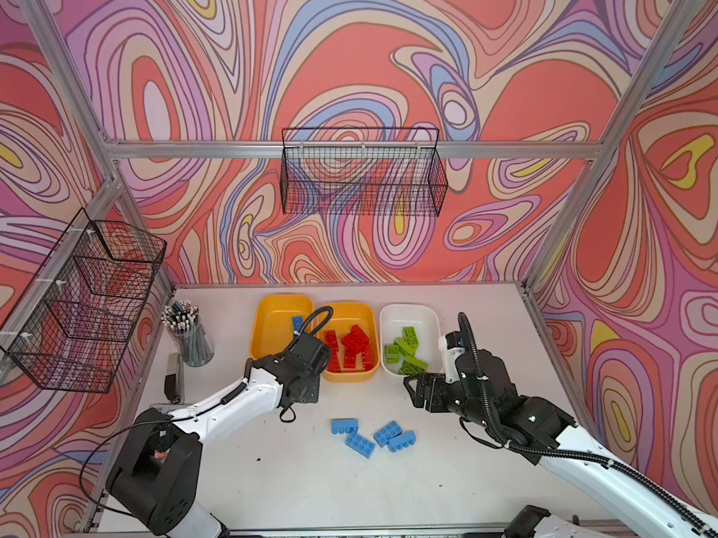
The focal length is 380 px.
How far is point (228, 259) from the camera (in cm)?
121.2
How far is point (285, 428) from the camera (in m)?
0.921
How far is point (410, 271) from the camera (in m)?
1.262
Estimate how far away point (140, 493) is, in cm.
44.4
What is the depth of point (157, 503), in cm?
43.7
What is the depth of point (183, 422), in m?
0.474
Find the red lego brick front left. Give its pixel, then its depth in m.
(369, 358), 1.041 m
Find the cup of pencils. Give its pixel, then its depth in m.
(181, 319), 0.915 m
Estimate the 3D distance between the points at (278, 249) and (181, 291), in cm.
36.4
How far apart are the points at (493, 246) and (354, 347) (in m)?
0.561
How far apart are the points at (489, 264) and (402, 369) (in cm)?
51.3
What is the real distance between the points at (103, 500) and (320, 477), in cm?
47.7
